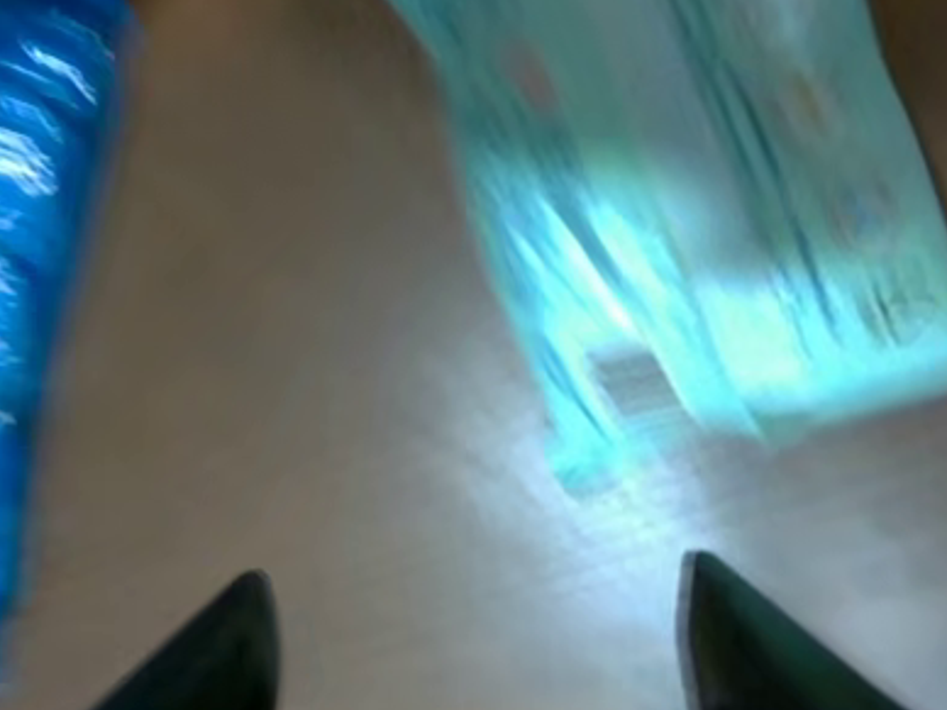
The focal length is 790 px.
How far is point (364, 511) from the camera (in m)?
0.192
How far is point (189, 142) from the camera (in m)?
0.167
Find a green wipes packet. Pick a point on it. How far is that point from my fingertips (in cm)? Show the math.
Where the fingertips would meet: at (457, 629), depth ~ 9.5 cm
Green wipes packet: at (718, 247), depth ~ 15.1 cm
Forward = object depth - fingertip depth = 15.1 - 9.5 = 5.6 cm
Right of the fingertips ~ 5.0 cm
Down from the fingertips ~ -5.2 cm
Distance = sqrt(forward**2 + right**2 + down**2) = sqrt(5.6**2 + 5.0**2 + (-5.2)**2) = 9.1 cm
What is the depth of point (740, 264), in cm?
15.1
